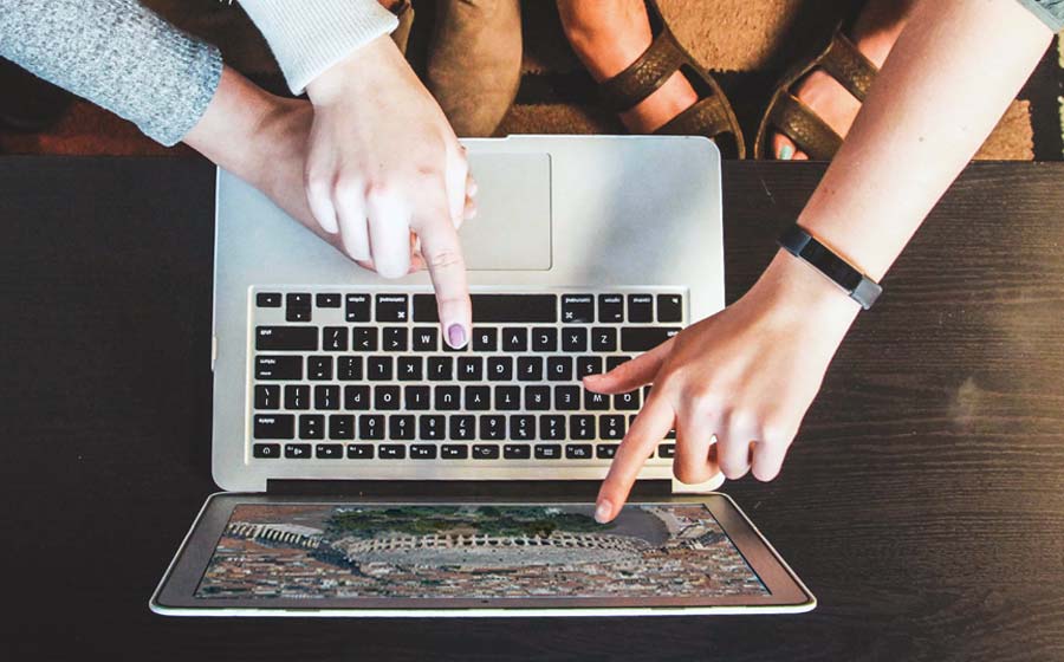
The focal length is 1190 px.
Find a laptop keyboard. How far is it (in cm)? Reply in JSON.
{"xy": [440, 388], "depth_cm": 74.7}
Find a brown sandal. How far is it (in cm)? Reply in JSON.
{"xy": [803, 115], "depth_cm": 102.7}
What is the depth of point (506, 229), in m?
0.762
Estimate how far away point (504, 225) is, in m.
0.763
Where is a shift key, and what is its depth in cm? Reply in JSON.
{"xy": [646, 337], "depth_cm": 75.2}
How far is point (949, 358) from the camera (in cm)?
76.4
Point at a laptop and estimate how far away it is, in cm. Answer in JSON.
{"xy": [467, 410], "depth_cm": 74.7}
